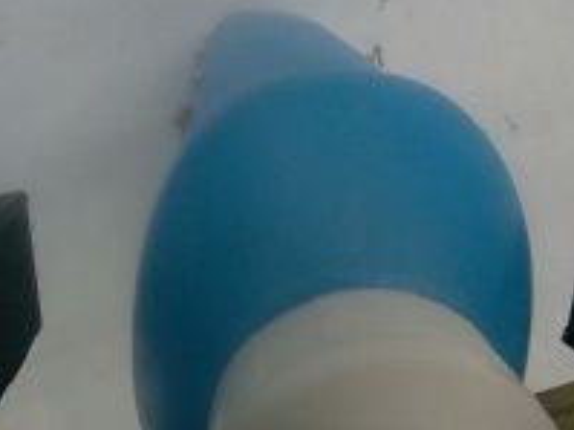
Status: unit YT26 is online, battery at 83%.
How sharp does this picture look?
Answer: The picture is rather soft and blurry, without much fine detail.
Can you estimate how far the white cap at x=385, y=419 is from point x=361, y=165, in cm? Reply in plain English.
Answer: Somewhere around 3.7 cm.
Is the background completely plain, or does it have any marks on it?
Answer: It is mostly plain, with a few small dark or reddish marks.
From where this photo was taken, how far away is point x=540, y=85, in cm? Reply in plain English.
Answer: Roughly 24.0 cm from the viewpoint.
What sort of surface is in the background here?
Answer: A pale, whitish surface
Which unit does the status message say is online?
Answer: The message says unit YT26 is online.
